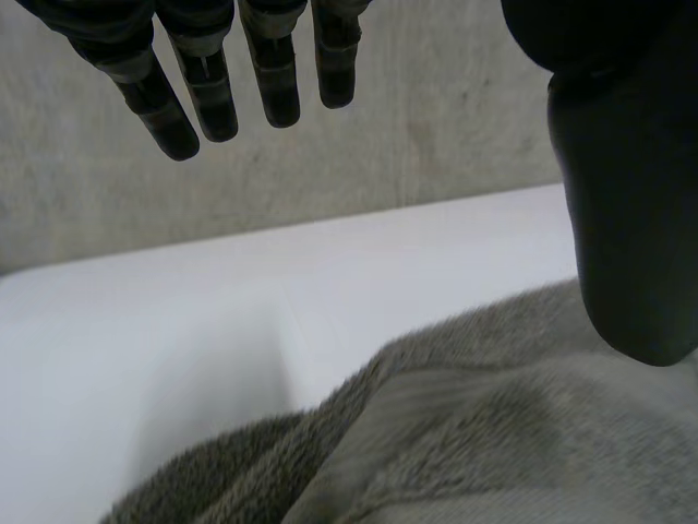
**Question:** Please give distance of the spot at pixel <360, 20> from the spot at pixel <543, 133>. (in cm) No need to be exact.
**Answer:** 34

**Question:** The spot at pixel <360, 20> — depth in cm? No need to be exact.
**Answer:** 54

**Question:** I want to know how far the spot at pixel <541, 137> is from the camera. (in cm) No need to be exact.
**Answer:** 67

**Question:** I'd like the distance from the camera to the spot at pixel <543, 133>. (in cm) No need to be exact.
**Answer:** 67

